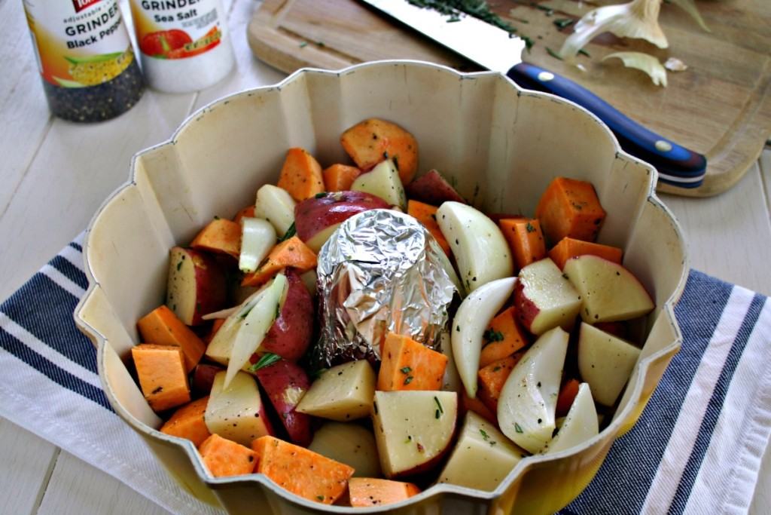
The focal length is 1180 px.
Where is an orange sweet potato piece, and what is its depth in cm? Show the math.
Position in the image: (301, 470)
Opposite edges: (251, 447), (345, 488)
Apparent size = sqrt((345 - 251)**2 + (488 - 447)**2) = 103 px
Real size ~ 4.0 cm
Distance from the camera = focal length * real size / apparent size = 1180 * 4.0 / 103 = 45.8 cm
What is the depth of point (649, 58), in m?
0.700
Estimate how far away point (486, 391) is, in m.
0.499
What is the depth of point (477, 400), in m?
0.501
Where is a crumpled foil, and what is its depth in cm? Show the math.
Position in the image: (381, 286)
Opposite edges: (324, 366), (422, 226)
Apparent size = sqrt((422 - 324)**2 + (366 - 226)**2) = 171 px
Real size ~ 7.4 cm
Distance from the camera = focal length * real size / apparent size = 1180 * 7.4 / 171 = 51.1 cm
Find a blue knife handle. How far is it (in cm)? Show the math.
Position in the image: (622, 126)
Opposite edges: (517, 64), (702, 179)
Apparent size = sqrt((702 - 517)**2 + (179 - 64)**2) = 218 px
Real size ~ 11.1 cm
Distance from the camera = focal length * real size / apparent size = 1180 * 11.1 / 218 = 60.1 cm
